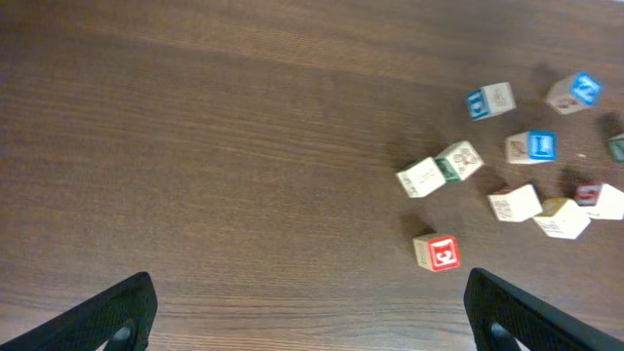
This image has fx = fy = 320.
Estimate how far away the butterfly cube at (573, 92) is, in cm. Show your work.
Physical span ≈ 3.8 cm
Edges: (567, 78), (581, 110)
Apparent span = sqrt((581 - 567)^2 + (110 - 78)^2) = 35 px
Depth = focal length * physical span / apparent span = 320 * 3.8 / 35 = 34.7 cm
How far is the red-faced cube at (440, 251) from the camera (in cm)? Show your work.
Physical span ≈ 4.1 cm
Edges: (416, 256), (457, 248)
Apparent span = sqrt((457 - 416)^2 + (256 - 248)^2) = 42 px
Depth = focal length * physical span / apparent span = 320 * 4.1 / 42 = 31.2 cm
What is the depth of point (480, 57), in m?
0.37
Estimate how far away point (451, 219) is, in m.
0.34
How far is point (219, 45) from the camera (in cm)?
33.0
